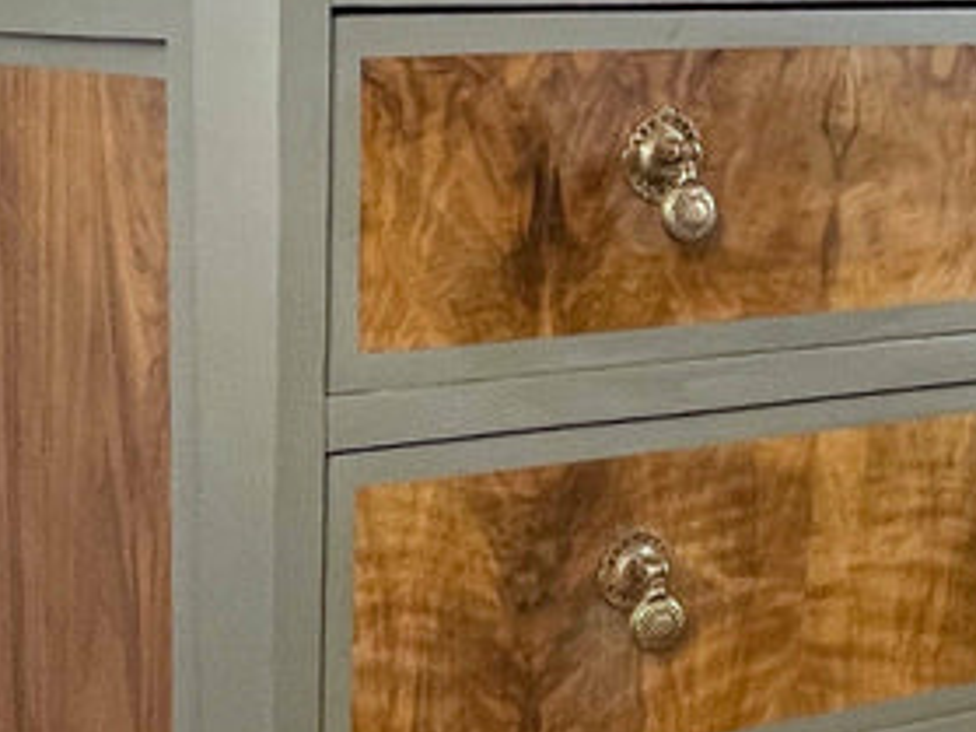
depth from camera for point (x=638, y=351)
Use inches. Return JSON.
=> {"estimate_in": 60.1}
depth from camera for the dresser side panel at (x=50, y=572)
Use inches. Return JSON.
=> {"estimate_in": 65.0}
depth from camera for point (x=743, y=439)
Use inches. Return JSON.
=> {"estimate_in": 61.8}
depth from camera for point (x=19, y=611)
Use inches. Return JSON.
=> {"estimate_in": 66.8}
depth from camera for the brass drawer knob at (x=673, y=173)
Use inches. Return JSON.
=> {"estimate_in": 59.3}
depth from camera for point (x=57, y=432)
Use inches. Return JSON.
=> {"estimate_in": 63.5}
